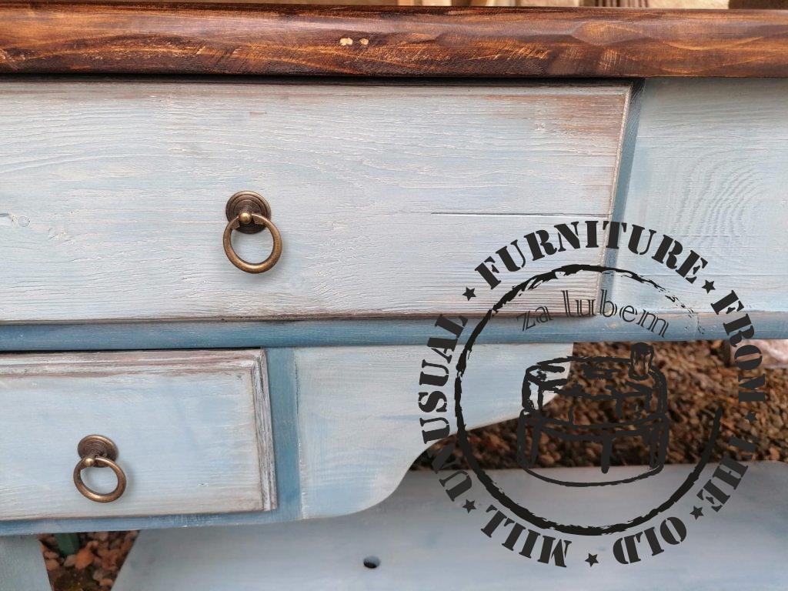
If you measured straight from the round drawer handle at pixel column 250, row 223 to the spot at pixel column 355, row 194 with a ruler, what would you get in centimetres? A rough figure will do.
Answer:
8 cm
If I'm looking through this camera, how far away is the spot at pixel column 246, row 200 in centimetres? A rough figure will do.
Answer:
48 cm
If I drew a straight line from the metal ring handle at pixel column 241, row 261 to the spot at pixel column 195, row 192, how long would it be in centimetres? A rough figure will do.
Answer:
6 cm
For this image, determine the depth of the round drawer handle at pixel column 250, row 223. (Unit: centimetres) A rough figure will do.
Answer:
47 cm
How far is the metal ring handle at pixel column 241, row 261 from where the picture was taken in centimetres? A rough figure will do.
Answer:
48 cm
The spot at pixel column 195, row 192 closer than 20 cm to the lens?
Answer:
no
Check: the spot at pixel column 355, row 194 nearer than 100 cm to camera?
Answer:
yes
